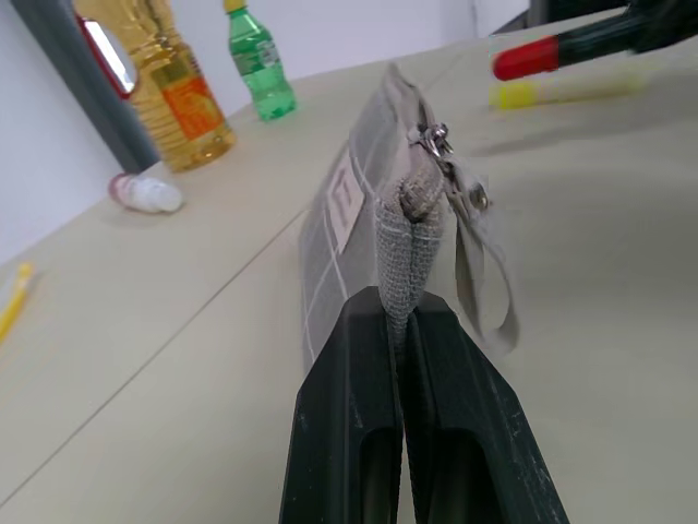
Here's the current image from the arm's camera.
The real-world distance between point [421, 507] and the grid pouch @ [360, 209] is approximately eleven centimetres.
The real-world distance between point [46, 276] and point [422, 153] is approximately forty-four centimetres.
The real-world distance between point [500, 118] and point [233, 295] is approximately twenty-five centimetres.
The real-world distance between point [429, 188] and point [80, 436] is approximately twenty-two centimetres.
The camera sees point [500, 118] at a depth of thirty-four centimetres.
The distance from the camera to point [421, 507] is seven centimetres.
